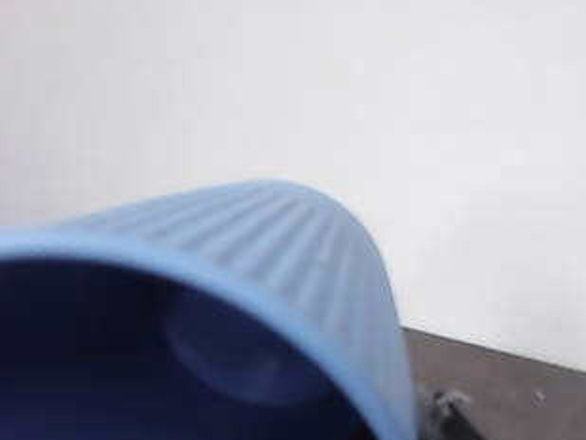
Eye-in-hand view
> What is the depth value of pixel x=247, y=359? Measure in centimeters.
21.2cm or so.
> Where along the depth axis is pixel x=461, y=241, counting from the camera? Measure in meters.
Roughly 0.883m from the viewpoint.
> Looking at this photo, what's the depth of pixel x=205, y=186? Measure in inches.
41.9in from the camera.
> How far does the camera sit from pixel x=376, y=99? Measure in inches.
Its depth is about 33.9in.
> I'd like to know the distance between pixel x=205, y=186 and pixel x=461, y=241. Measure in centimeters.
Roughly 33.9cm.
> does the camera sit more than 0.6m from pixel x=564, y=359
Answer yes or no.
Yes
